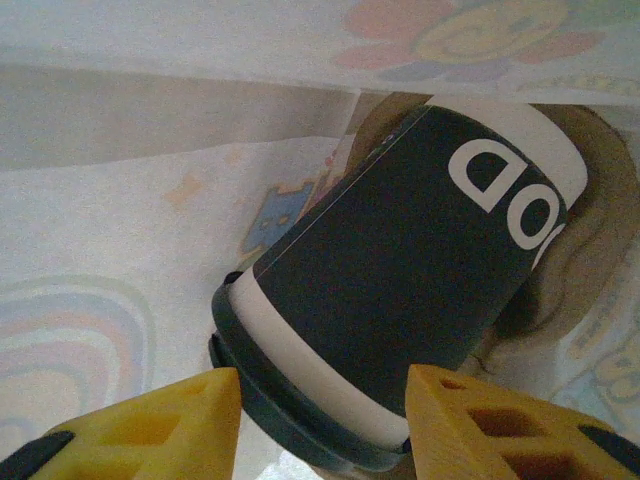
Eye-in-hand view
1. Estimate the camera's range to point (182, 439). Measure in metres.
About 0.062 m from the camera.
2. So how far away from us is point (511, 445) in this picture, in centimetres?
Looks like 5.9 cm.
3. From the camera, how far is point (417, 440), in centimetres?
I'd estimate 8.4 cm.
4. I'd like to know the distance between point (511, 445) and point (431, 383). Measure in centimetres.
~2.1 cm
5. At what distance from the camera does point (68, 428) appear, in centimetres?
Roughly 6.6 cm.
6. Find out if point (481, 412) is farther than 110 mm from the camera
No
